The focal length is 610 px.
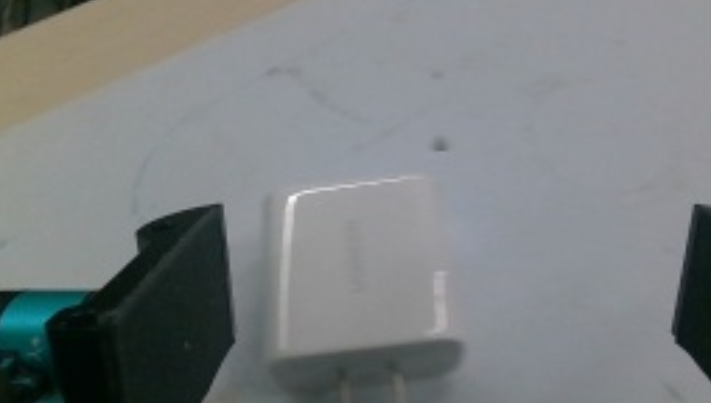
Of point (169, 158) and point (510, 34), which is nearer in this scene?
point (169, 158)

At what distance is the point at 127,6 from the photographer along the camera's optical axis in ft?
0.87

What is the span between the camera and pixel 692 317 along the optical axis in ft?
0.31

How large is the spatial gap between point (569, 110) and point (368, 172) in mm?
74

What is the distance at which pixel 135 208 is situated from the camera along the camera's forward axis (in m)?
0.20

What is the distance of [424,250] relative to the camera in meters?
0.15

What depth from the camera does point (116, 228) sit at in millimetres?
194

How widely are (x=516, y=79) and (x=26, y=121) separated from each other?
0.17m

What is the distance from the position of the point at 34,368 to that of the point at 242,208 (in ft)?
0.39

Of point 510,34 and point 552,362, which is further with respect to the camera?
point 510,34

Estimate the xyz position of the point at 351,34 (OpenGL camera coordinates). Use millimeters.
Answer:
(-1, 64, -237)

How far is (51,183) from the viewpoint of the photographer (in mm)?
207

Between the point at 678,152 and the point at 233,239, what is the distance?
146 millimetres

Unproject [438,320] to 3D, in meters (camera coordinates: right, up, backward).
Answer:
(0.019, -0.028, -0.139)

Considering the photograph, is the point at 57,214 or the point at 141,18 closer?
the point at 57,214

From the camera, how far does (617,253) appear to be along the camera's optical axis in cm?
17.4

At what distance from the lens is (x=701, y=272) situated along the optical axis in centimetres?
9.3

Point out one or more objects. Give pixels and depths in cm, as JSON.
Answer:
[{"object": "charger", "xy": [359, 278], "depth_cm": 14.6}]
